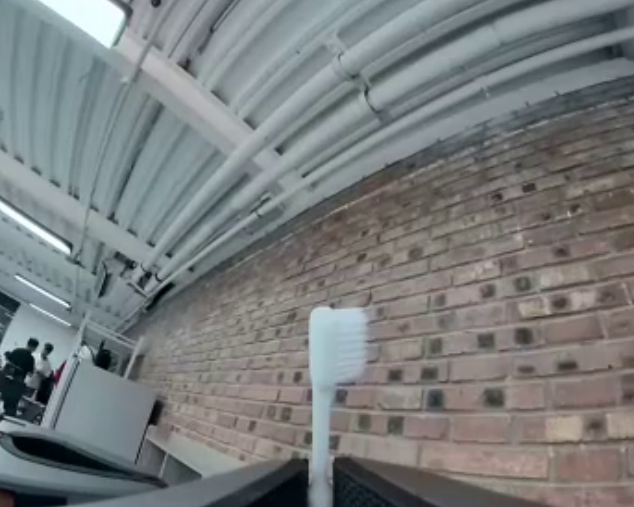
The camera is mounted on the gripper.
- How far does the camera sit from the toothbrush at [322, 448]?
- 9.3 cm
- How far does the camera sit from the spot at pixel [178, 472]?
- 72.6 cm
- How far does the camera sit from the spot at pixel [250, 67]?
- 133.4 cm
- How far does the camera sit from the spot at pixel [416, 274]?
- 72.6 cm
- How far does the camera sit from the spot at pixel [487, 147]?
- 85.8 cm
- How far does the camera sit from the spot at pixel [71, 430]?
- 94.0 cm
